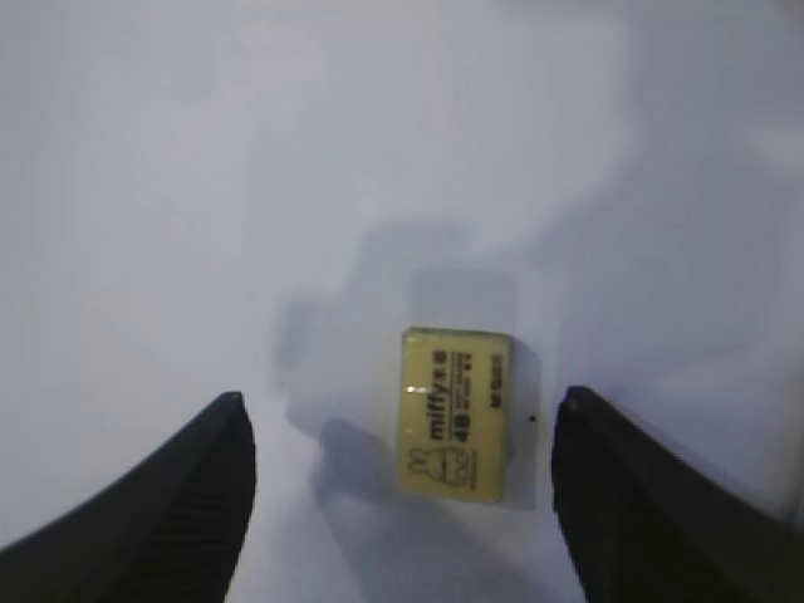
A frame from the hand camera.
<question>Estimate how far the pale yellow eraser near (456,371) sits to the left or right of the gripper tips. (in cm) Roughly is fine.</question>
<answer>1 to the right</answer>
